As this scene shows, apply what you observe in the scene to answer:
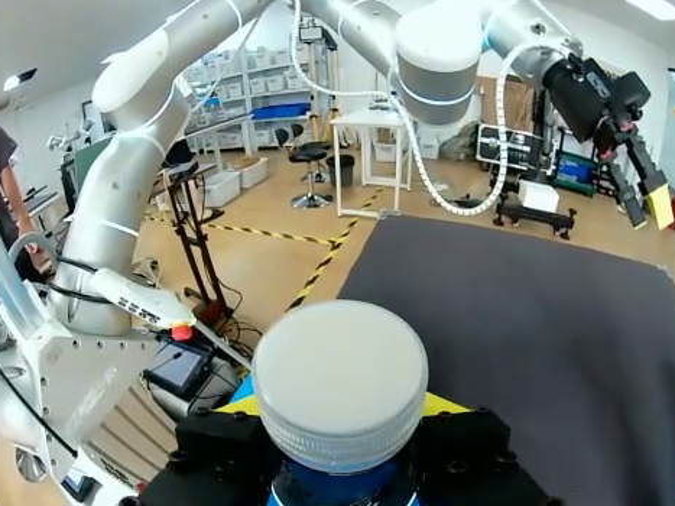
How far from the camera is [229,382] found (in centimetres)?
79.0

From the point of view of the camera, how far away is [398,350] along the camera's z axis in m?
0.070

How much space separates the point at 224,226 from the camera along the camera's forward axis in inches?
91.79

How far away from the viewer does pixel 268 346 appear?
2.85 inches

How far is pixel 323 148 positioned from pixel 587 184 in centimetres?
323.7

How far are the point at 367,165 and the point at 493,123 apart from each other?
1938 millimetres

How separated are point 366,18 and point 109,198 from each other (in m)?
0.449

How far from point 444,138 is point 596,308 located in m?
3.851

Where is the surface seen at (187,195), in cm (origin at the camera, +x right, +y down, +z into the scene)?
(-61.4, -24.2, 113.2)

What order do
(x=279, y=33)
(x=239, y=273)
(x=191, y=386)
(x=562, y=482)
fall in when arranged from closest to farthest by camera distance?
(x=562, y=482), (x=191, y=386), (x=239, y=273), (x=279, y=33)

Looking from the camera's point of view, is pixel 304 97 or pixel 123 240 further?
pixel 304 97

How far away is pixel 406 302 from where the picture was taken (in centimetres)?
37.3

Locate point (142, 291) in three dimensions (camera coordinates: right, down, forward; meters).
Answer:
(-0.256, 0.044, 0.339)

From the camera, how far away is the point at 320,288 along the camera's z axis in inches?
62.62

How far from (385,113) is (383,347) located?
249.1 centimetres

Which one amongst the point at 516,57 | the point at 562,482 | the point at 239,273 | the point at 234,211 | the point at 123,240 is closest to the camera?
the point at 562,482

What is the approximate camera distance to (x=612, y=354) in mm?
253

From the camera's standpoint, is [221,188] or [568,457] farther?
[221,188]

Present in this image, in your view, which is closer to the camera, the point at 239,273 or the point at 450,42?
the point at 450,42

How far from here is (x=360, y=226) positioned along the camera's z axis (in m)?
2.139

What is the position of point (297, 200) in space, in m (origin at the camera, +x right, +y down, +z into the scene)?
(-0.349, -0.455, 2.596)

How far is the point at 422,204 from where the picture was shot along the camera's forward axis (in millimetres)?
2485

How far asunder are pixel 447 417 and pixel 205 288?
5.514ft
